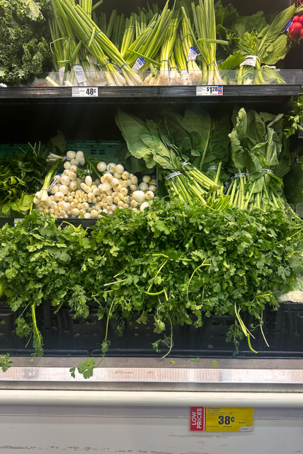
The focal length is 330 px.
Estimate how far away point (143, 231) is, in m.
0.995
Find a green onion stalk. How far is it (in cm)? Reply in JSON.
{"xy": [187, 48], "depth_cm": 128.6}
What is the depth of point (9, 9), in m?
1.144
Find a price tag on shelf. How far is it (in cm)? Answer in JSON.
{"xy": [221, 419], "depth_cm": 92.3}
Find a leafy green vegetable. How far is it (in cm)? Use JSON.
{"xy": [258, 160], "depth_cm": 122.7}
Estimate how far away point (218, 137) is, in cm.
133.8
